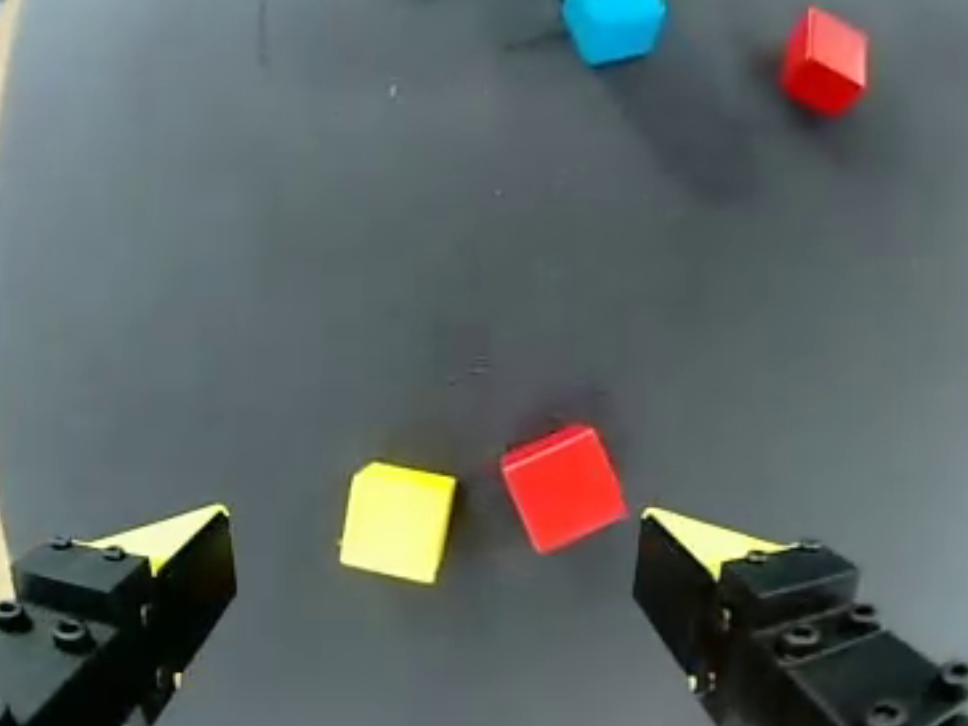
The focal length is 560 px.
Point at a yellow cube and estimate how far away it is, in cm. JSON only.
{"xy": [397, 506], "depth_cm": 16.5}
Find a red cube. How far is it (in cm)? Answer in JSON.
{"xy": [562, 485], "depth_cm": 16.0}
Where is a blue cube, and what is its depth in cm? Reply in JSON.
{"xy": [615, 19], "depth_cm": 17.8}
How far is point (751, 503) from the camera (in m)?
0.18
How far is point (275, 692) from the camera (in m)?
0.19
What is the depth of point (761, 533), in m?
0.17
